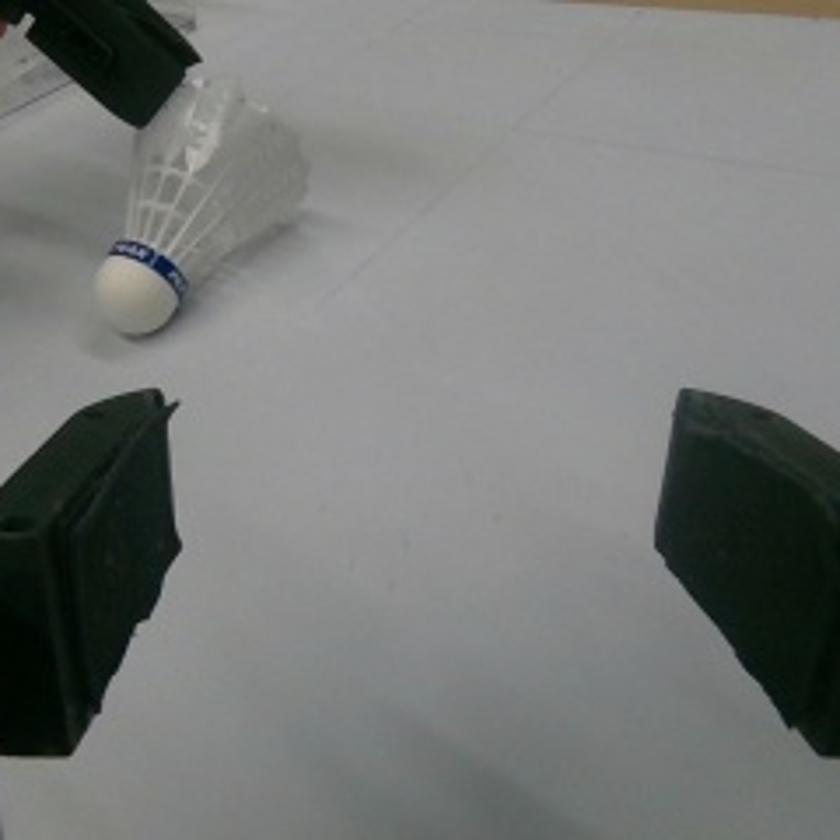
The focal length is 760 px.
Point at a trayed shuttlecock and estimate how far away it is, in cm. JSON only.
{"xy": [218, 162], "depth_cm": 23.3}
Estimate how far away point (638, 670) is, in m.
0.139
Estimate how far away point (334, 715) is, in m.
0.141
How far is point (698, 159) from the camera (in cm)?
27.4
